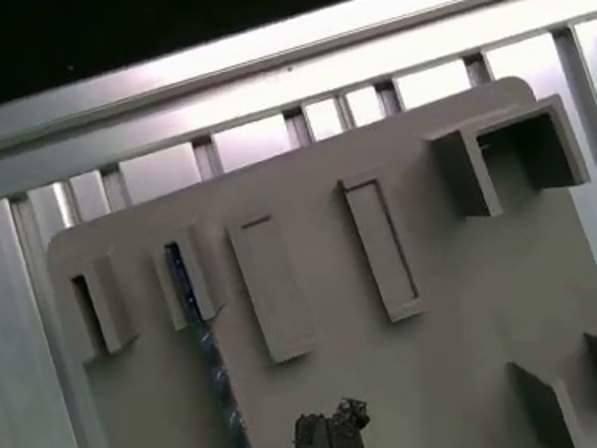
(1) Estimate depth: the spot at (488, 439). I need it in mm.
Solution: Roughly 261 millimeters.
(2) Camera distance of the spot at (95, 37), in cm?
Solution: Somewhere near 97.7 centimeters.
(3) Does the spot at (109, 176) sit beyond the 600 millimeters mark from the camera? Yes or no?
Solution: no
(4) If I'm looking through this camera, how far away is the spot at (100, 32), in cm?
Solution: 97.8 centimeters or so.
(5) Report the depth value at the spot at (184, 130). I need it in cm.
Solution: Depth: 25.8 centimeters.
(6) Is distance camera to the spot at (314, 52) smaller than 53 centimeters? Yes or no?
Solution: yes
